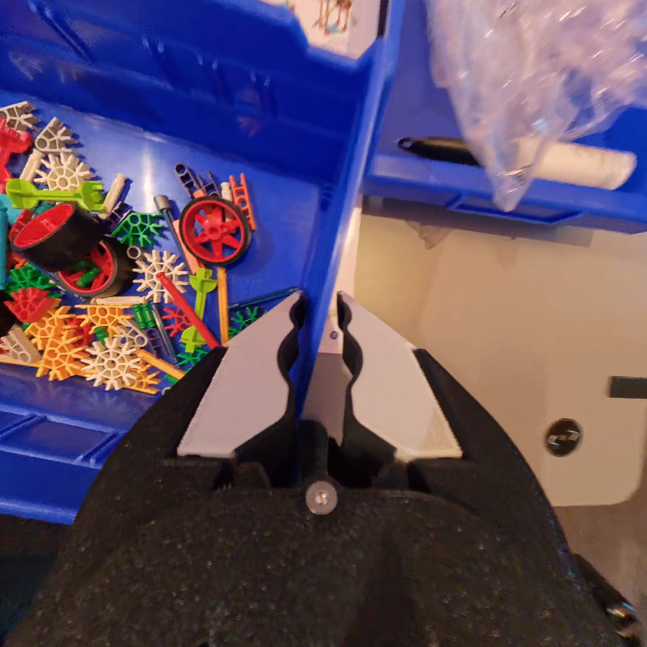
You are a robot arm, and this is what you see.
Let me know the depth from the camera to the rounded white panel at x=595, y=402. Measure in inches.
Its depth is about 9.3 in.
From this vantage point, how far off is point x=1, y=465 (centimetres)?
It's roughly 12.7 cm from the lens.
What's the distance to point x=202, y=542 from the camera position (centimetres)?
Close to 4.5 cm.
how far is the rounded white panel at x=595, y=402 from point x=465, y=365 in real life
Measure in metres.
About 0.123 m.
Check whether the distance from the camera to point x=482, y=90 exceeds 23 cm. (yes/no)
no
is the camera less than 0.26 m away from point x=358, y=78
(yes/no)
yes
